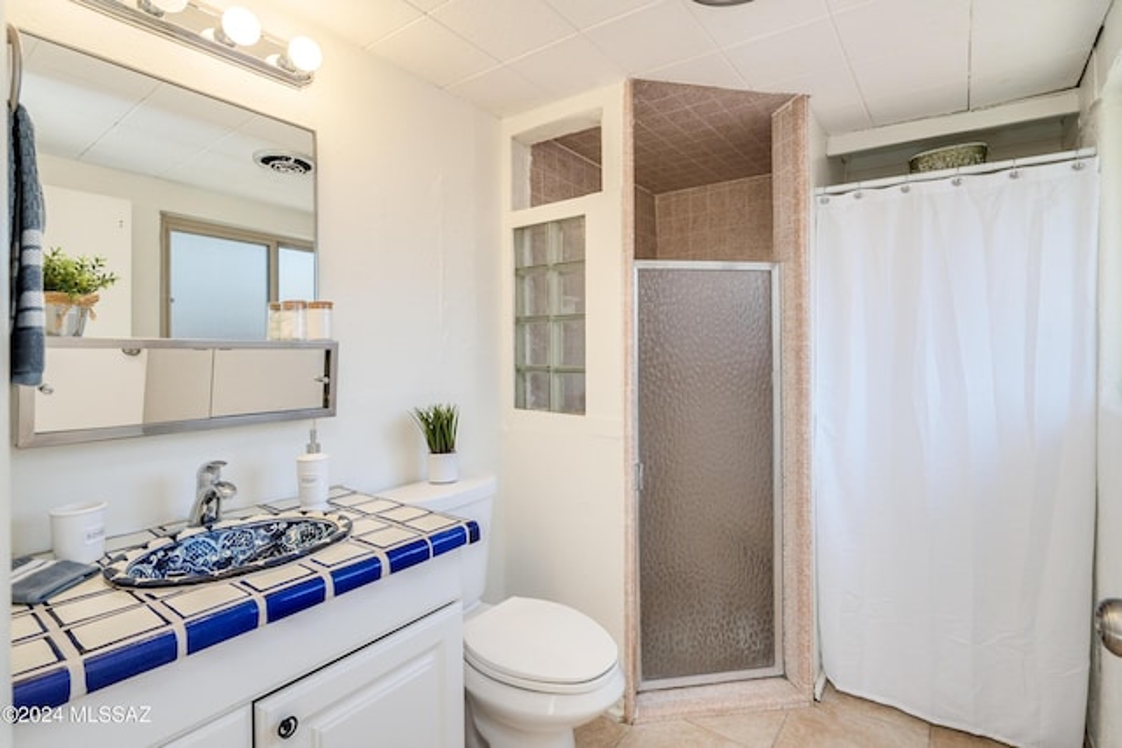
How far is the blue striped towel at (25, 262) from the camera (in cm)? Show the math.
Edges: (27, 111), (27, 386)
Physical size ≈ 37.5 cm
Size in pixels = 386 - 111 = 275 px
Focal length ≈ 570 px
Depth = focal length * physical size / size in pixels = 570 * 37.5 / 275 = 77.7 cm
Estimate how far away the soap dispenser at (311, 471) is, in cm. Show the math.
Edges: (313, 421), (312, 510)
Physical size ≈ 23.9 cm
Size in pixels = sqrt((313 - 312)^2 + (510 - 421)^2) = 89 px
Depth = focal length * physical size / size in pixels = 570 * 23.9 / 89 = 153.1 cm
